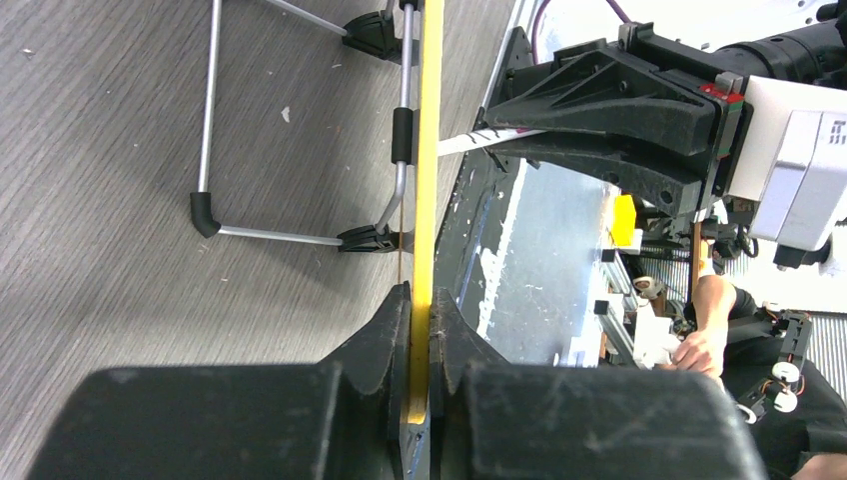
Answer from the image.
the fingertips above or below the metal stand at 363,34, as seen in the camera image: below
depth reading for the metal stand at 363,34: 32.3 cm
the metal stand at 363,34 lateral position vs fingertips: left: 4.3 cm
